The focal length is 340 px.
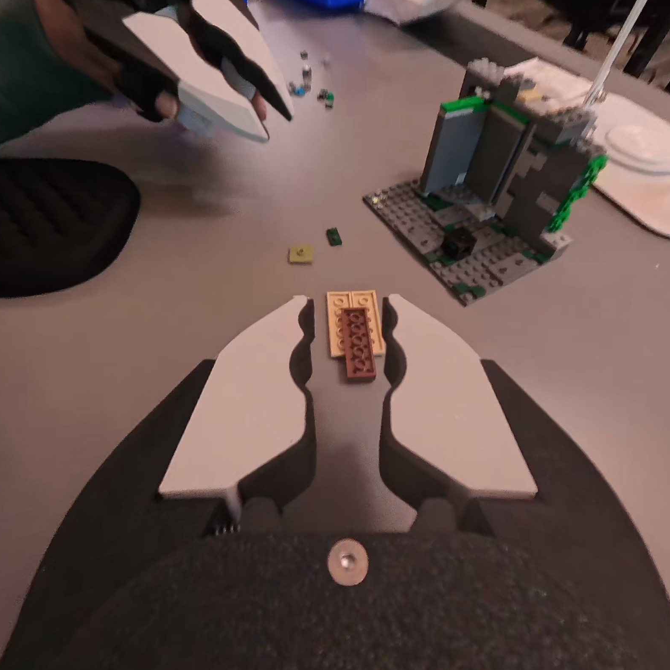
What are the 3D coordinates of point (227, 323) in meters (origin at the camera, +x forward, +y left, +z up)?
(0.215, 0.066, 0.007)

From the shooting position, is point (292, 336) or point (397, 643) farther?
point (292, 336)

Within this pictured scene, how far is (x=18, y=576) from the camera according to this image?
14.8 cm

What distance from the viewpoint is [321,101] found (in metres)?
0.371

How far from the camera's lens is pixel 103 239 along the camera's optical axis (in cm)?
23.2

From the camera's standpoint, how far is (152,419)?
0.258 feet

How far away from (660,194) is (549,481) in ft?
1.208

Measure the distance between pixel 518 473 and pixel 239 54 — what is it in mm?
271

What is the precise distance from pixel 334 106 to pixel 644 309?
34.6 centimetres

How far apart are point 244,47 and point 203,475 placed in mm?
257

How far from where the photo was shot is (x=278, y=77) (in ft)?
0.728

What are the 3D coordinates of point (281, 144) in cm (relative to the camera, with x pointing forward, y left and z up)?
(32.4, 5.1, 18.4)

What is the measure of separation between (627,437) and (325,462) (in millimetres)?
162

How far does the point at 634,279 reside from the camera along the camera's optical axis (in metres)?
0.241

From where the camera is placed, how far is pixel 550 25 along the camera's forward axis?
2.602 m

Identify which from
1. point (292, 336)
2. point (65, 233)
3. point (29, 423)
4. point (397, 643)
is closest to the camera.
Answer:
point (397, 643)

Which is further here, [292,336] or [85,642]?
[292,336]

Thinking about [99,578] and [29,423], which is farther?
[29,423]

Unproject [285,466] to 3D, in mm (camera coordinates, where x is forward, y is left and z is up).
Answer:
(70, 10, -26)

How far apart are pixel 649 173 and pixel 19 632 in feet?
1.524

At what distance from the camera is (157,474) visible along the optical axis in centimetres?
6.8

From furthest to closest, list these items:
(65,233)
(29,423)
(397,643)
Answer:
(65,233), (29,423), (397,643)

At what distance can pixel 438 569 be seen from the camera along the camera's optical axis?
4.9 centimetres
